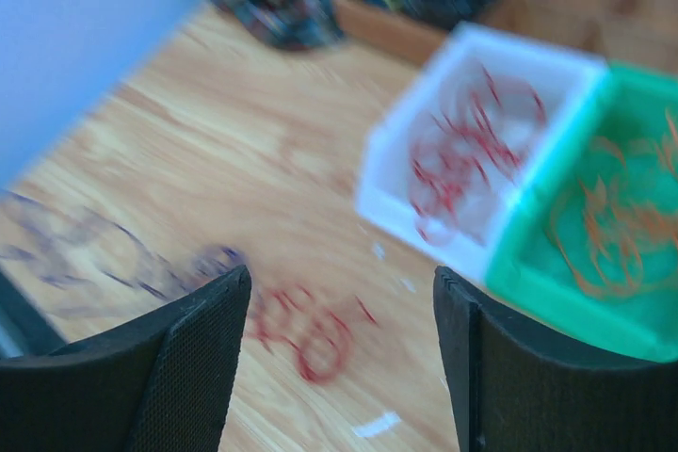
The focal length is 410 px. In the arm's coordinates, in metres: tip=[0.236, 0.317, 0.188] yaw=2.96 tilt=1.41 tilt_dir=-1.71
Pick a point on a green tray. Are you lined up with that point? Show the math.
Green tray: at (663, 336)
Spot straight below the gripper: (406, 372)
Offset right in the picture ≈ 0.165 m
Offset up in the picture ≈ 0.009 m
Picture right, in the arm's axes = (cos(yaw), sin(yaw)) = (cos(2.96), sin(2.96)) = (-0.984, 0.181)
Picture up, in the arm's axes = (-sin(yaw), cos(yaw)) = (-0.181, -0.984)
Move = offset right × picture right + offset up × picture up = 0.165 × (-0.984, 0.181) + 0.009 × (-0.181, -0.984) = (-0.164, 0.021) m
Target = tip + move = (0.236, 0.317) + (-0.164, 0.021) = (0.072, 0.338) m
Distance to move = √((-0.164)² + 0.021²) = 0.165 m
Lined up (within 0.02 m)? 0.165 ≥ 0.02, so no
